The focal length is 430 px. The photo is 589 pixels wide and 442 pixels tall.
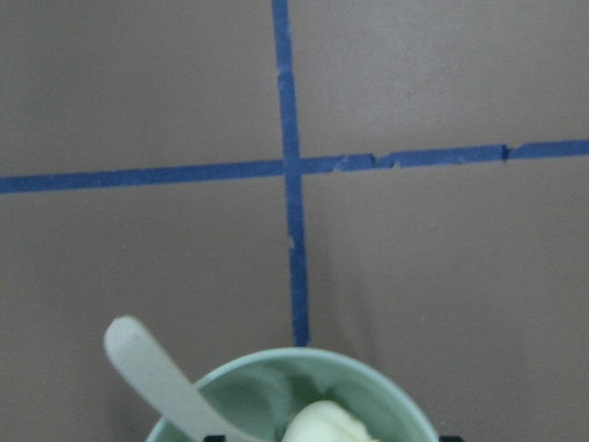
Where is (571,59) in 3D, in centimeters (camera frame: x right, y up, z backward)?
(17.0, 9.9, -26.1)

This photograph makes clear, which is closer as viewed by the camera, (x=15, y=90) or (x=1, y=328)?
(x=1, y=328)

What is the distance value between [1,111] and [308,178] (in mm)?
190

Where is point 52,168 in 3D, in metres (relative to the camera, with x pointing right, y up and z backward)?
(-0.143, 0.030, -0.250)

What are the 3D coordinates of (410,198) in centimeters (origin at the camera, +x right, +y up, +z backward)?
(6.7, 1.2, -24.7)

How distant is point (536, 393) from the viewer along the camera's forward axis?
0.231 meters

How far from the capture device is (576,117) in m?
0.255

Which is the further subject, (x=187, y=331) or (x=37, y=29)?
(x=37, y=29)

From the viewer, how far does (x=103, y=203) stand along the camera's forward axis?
0.809 feet

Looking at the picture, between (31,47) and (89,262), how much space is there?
0.141 m

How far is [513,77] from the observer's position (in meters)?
0.259

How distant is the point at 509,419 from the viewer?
22.9 centimetres

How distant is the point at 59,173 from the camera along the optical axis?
0.249m

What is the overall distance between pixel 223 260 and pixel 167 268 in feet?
0.105

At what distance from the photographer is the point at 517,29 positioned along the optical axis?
264 mm

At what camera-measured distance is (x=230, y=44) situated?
26.2cm

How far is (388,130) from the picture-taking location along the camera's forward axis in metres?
0.254

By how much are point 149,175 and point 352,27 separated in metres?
0.153

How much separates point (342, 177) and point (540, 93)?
13.2cm

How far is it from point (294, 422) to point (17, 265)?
0.579ft

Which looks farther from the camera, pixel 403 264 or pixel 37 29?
pixel 37 29
